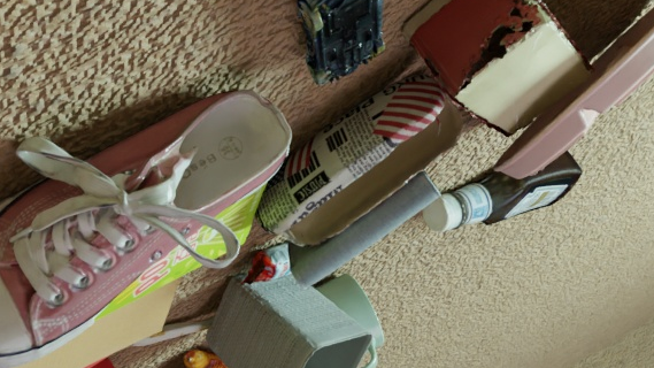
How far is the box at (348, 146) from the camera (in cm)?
76.1
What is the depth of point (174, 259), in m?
0.696
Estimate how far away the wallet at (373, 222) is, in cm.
85.3
